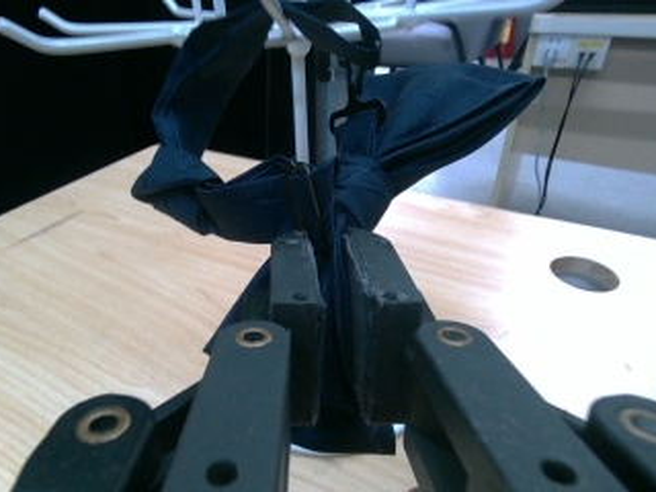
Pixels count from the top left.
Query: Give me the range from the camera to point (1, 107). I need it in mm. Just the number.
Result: 1006
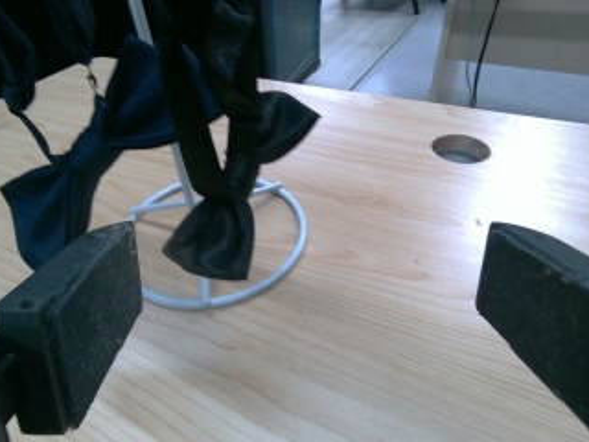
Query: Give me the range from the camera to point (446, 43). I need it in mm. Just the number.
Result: 1319
